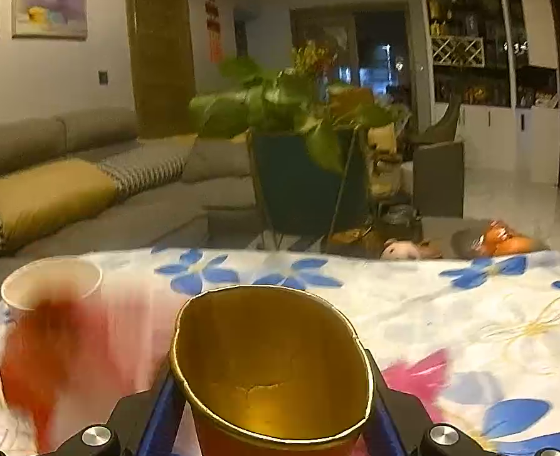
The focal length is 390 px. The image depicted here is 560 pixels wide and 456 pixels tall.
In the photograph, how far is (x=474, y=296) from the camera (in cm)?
31.8

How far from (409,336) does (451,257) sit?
0.452 meters

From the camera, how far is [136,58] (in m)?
2.570

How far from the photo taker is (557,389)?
0.176m

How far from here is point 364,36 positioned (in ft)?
14.392

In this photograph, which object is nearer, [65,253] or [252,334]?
[252,334]

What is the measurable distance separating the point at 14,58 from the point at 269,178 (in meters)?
1.876

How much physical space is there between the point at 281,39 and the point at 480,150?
9.386 ft

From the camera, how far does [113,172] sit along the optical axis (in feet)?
5.643

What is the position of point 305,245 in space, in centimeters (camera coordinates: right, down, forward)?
(3.6, 2.4, 54.9)

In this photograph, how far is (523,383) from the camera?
193 mm

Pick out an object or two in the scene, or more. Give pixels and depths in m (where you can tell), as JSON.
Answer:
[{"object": "dark planter", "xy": [302, 159]}, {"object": "white cup", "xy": [51, 284]}, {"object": "grey sofa", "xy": [11, 147], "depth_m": 1.400}]

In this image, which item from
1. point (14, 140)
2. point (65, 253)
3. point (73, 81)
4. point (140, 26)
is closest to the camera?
point (65, 253)

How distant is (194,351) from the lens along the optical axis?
125 mm

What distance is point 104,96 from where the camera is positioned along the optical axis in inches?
88.75

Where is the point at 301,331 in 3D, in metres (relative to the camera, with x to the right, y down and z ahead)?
(0.008, 0.037, 0.138)

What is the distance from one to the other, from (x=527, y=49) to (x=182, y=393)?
4721 millimetres

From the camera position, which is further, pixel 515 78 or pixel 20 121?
pixel 515 78
